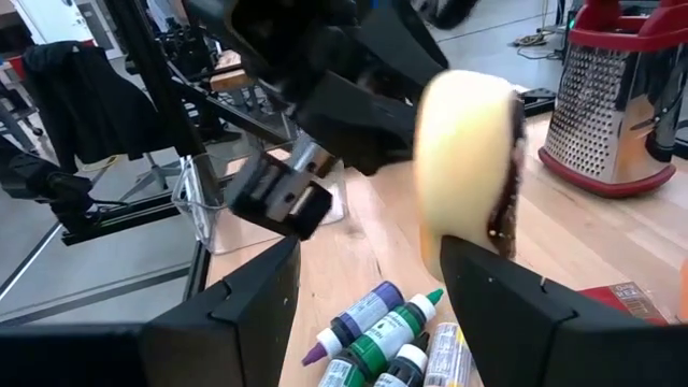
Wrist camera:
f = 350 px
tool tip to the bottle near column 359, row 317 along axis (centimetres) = 18.4
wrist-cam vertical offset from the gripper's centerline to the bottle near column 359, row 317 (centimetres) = down 18.3
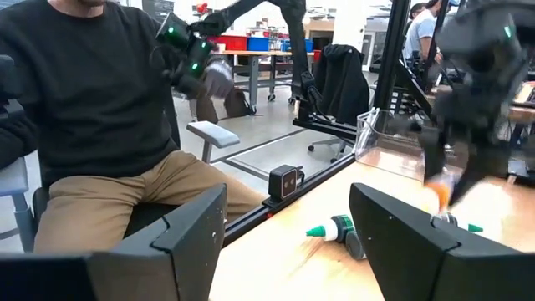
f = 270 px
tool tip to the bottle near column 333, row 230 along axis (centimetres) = 19.6
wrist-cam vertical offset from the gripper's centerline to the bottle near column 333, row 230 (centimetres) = down 16.6
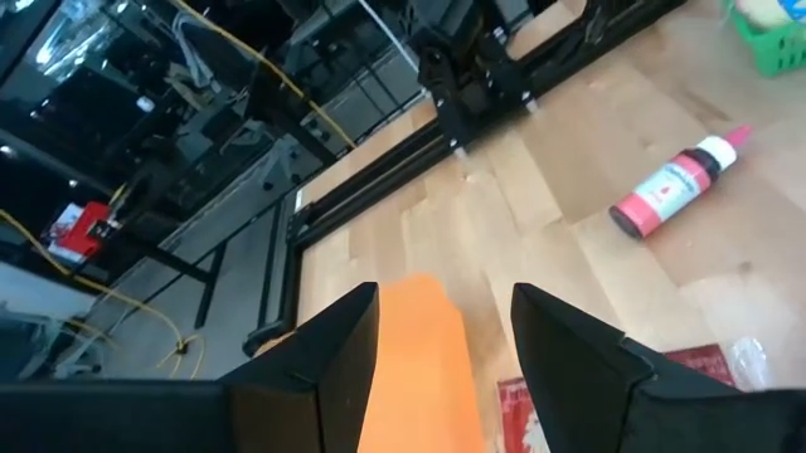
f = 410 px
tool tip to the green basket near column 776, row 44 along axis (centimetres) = 25.4
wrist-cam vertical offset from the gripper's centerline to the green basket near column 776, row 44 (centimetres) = up 8.5
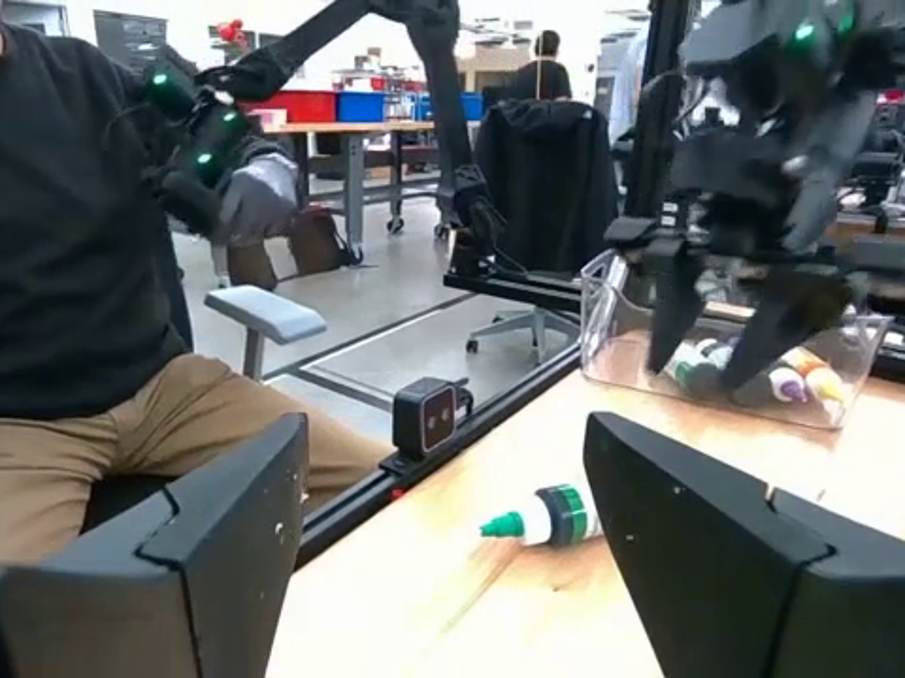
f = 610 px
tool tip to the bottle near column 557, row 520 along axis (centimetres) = 19.7
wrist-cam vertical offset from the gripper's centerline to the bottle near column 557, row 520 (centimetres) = down 16.8
